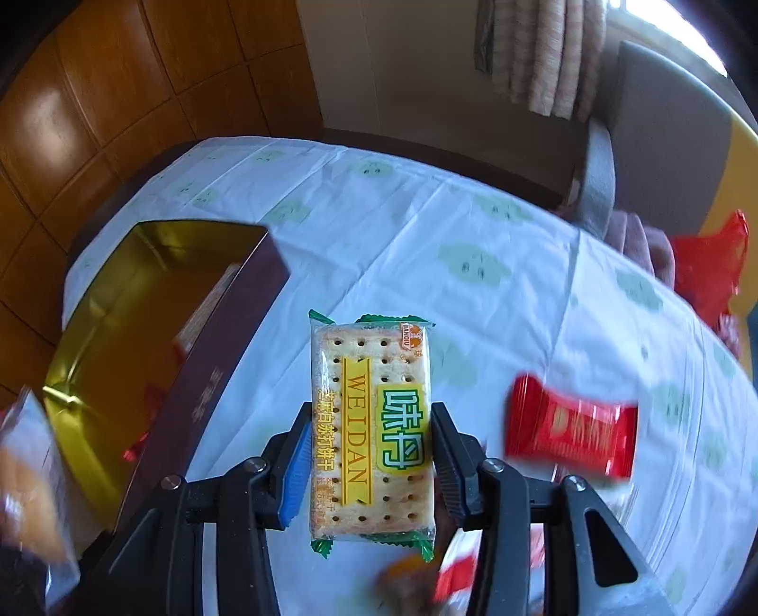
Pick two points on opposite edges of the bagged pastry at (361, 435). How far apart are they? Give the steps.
True size: about 4.3 cm
Edge pixels: (312, 435), (429, 435)
Apparent size = 429 - 312 = 117 px
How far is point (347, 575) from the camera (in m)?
0.138
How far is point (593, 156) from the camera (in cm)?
37.0
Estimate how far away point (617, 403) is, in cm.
16.7
